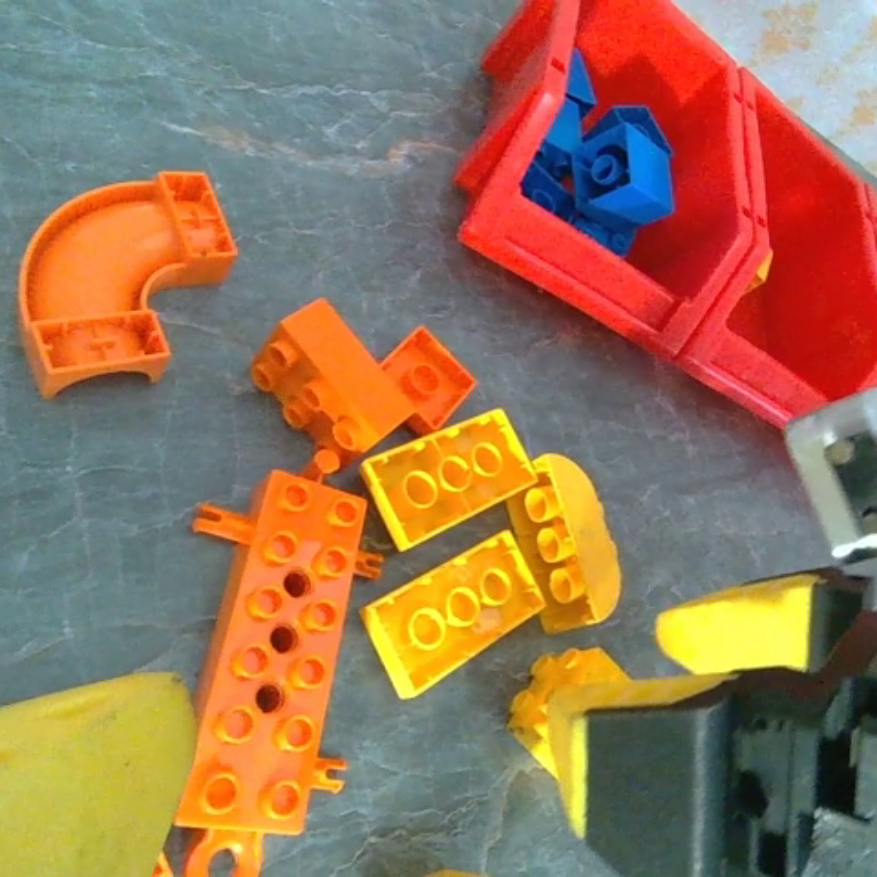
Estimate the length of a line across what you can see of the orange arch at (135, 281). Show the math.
Actual size ≈ 6.3 cm
Edge pixels: (19, 309), (236, 257)
Apparent size = sqrt((236 - 19)^2 + (309 - 257)^2) = 223 px
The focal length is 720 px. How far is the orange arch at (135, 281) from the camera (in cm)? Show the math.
Distance = focal length * actual size / apparent size = 720 * 6.3 / 223 = 20.3 cm
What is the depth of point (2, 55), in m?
0.230
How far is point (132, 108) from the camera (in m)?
0.251
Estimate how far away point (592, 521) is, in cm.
27.0
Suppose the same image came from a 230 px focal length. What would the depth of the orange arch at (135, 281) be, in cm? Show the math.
Distance = focal length * actual size / apparent size = 230 * 6.3 / 223 = 6.5 cm
